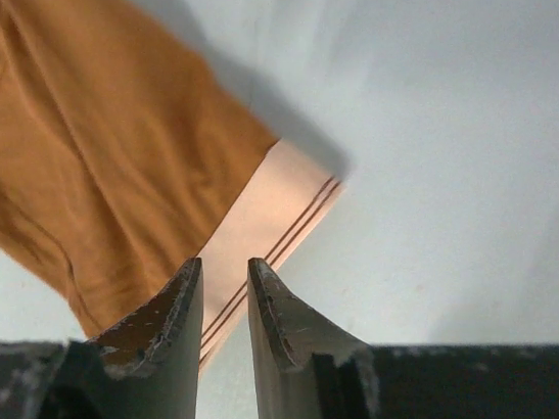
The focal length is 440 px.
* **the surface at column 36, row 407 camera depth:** 0.030 m.
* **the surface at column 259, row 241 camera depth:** 0.212 m.
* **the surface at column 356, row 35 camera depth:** 0.187 m.
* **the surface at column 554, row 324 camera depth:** 0.194 m.
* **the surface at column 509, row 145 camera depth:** 0.183 m.
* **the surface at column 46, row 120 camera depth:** 0.224 m.
